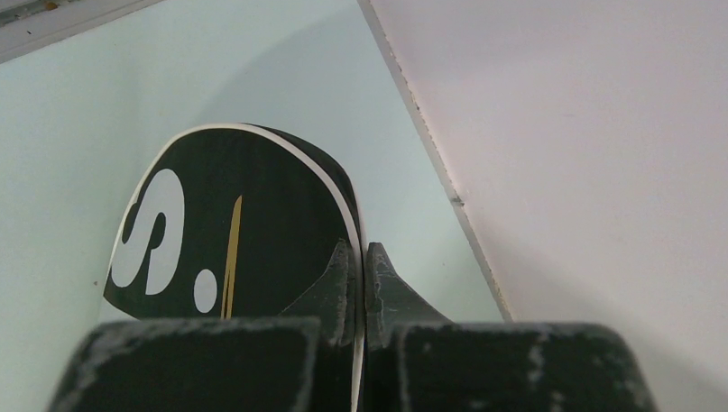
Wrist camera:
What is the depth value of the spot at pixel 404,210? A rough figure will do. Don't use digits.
four hundred fifty-two millimetres

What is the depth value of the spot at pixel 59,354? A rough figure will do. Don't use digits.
two hundred sixty-three millimetres

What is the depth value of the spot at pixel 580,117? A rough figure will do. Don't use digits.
three hundred forty-five millimetres

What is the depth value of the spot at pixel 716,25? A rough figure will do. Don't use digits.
two hundred forty-seven millimetres

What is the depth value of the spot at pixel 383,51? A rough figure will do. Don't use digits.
four hundred twenty-seven millimetres

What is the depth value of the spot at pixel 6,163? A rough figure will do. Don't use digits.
two hundred forty-four millimetres

